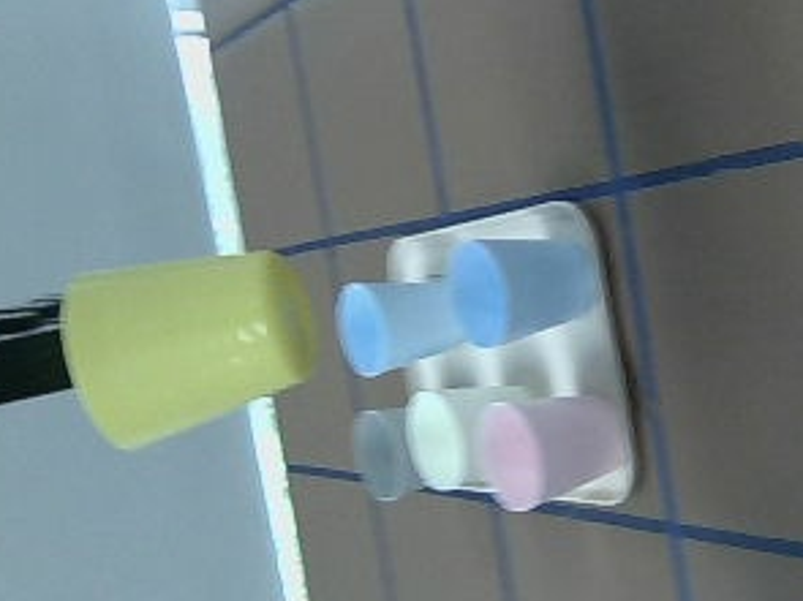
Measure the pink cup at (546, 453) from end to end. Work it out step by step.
Real size ≈ 10.1 cm
Edge pixels: (483, 459), (627, 446)
Size in pixels = √((627 - 483)² + (459 - 446)²) = 145 px
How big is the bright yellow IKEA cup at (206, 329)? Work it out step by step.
Real size ≈ 11.5 cm
Edge pixels: (73, 374), (305, 296)
Size in pixels = √((305 - 73)² + (374 - 296)²) = 245 px
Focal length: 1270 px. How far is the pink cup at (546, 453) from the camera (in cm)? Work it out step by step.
Depth = focal length × real size / size in pixels = 1270 × 10.1 / 145 = 88.5 cm
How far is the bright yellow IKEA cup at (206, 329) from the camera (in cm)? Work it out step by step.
Depth = focal length × real size / size in pixels = 1270 × 11.5 / 245 = 59.6 cm
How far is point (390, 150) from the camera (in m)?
1.121
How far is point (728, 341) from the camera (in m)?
0.795
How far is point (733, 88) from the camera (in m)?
0.756
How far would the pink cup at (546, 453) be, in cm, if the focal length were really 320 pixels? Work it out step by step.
Depth = focal length × real size / size in pixels = 320 × 10.1 / 145 = 22.3 cm
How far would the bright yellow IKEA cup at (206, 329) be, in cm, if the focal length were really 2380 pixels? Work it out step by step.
Depth = focal length × real size / size in pixels = 2380 × 11.5 / 245 = 111.7 cm
